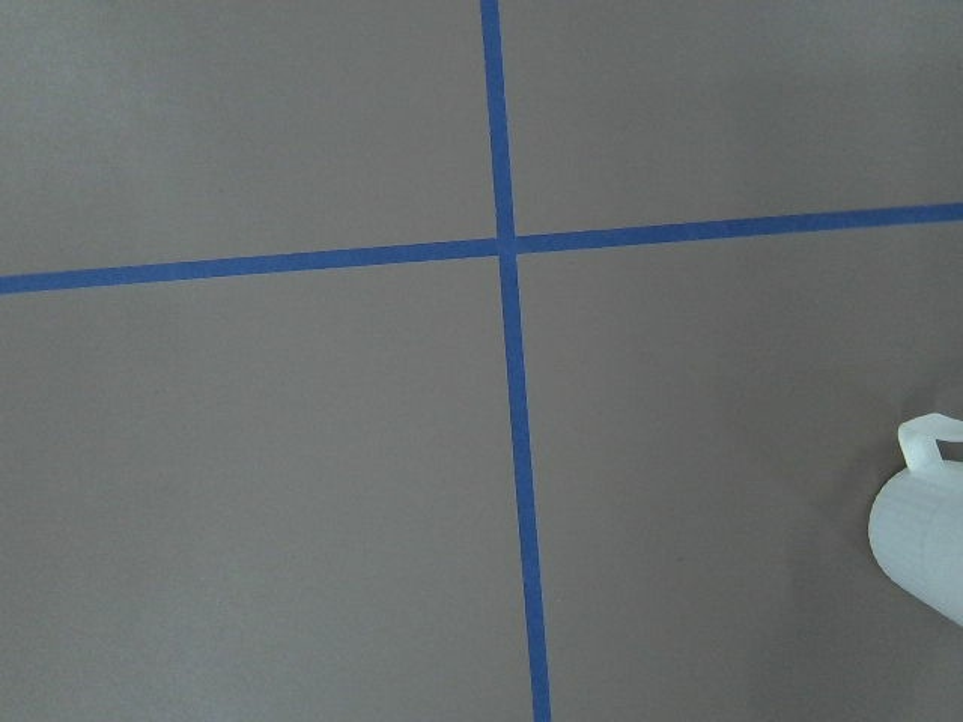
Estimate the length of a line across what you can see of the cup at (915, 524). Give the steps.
Actual size ≈ 9.2 cm
Opposite edges: (915, 418), (915, 597)
Size in the image = 597 - 418 = 179 px
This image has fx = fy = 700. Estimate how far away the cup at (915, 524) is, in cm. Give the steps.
Depth = focal length · actual size / size in the image = 700 · 9.2 / 179 = 36.0 cm
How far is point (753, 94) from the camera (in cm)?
38.9
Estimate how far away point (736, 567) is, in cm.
39.5
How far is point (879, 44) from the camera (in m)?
0.387
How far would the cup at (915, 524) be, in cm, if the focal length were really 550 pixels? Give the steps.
Depth = focal length · actual size / size in the image = 550 · 9.2 / 179 = 28.3 cm
